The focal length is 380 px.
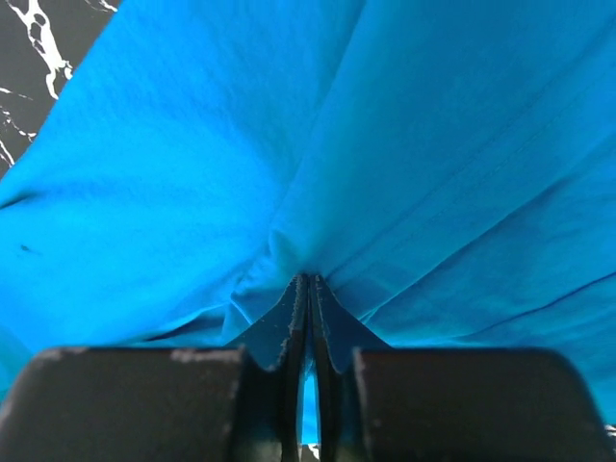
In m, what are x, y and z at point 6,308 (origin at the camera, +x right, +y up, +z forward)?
(-0.225, -0.054, 0.275)

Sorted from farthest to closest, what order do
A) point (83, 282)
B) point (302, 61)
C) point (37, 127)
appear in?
point (83, 282) > point (37, 127) > point (302, 61)

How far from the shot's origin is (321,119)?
126 mm

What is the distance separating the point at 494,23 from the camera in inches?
3.80

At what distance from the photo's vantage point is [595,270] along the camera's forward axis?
4.49 inches

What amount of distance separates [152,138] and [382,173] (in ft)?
0.31

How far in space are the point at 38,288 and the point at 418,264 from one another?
246 mm

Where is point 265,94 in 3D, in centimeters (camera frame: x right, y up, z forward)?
(-1.6, 4.9, 13.3)

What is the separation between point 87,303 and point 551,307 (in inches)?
9.66

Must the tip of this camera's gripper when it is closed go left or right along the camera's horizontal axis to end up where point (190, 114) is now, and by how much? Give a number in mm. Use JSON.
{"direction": "left", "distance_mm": 44}

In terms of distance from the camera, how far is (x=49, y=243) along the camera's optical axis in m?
0.21

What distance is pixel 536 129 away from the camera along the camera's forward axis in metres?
0.10

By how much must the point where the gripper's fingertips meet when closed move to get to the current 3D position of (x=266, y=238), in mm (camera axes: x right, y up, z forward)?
(-17, 18, 8)

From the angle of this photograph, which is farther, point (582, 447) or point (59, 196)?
point (59, 196)

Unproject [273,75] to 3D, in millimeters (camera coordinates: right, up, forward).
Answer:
(-13, 55, 129)

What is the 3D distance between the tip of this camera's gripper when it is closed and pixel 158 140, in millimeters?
84

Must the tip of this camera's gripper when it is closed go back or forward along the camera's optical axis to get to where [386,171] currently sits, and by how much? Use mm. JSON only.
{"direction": "back", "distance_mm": 25}

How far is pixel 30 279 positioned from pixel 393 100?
25.5cm

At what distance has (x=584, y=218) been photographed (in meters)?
0.11

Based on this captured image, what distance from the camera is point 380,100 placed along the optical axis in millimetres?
114

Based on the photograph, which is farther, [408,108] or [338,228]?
[338,228]

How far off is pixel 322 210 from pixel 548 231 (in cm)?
7.2

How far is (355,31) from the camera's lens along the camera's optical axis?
10.9 centimetres

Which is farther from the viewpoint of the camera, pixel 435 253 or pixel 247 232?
pixel 247 232

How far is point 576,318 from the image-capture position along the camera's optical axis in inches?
4.77

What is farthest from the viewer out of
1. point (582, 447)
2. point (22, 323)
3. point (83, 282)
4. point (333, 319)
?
point (22, 323)

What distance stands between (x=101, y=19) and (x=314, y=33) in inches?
3.56
